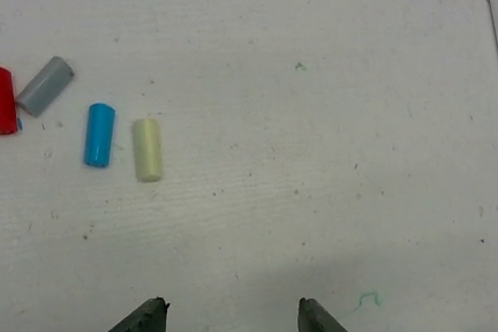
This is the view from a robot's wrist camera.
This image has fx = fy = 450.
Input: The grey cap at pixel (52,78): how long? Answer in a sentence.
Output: That's around 3.0 cm.
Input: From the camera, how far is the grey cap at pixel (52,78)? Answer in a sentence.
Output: It's 21.7 cm away.
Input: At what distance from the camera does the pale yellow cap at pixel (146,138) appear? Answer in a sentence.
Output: I'd say 23.2 cm.
